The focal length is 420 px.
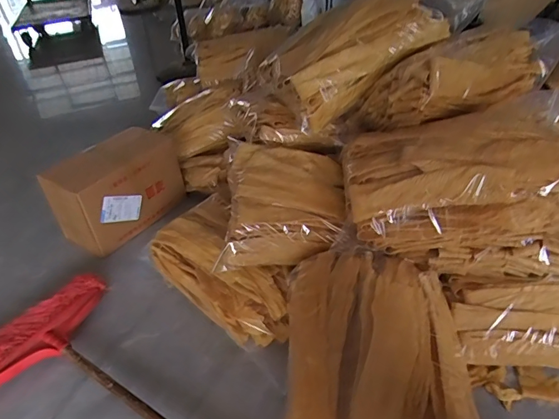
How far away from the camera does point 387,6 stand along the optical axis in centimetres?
96.3

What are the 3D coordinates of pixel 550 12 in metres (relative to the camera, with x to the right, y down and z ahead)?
(1.027, -0.748, 1.602)

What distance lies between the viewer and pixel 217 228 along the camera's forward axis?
101.9 centimetres

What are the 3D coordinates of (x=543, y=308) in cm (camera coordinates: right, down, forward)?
(49.8, 18.6, 79.8)

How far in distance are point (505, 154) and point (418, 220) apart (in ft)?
0.619

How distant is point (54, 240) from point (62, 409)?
53.8 cm

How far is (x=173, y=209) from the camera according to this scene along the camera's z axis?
1364 mm

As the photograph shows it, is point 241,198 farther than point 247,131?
No

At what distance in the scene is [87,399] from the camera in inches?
33.90

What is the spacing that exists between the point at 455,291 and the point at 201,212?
0.621m

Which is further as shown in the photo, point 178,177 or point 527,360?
point 178,177

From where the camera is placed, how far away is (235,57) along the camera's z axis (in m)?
1.669

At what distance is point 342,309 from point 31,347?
674 millimetres

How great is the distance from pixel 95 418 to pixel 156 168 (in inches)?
26.58

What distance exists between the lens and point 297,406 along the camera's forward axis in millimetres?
702

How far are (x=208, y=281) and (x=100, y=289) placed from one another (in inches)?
12.24

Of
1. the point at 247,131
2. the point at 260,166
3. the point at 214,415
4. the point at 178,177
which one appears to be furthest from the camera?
the point at 178,177

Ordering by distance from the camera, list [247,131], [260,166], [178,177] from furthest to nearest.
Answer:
1. [178,177]
2. [247,131]
3. [260,166]

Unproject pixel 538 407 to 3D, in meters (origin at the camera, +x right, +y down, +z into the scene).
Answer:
(0.471, 0.361, 0.770)

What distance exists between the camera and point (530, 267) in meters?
0.804

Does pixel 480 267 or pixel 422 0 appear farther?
pixel 422 0

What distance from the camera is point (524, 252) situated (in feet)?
2.578

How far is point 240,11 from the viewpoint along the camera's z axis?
2.486 m
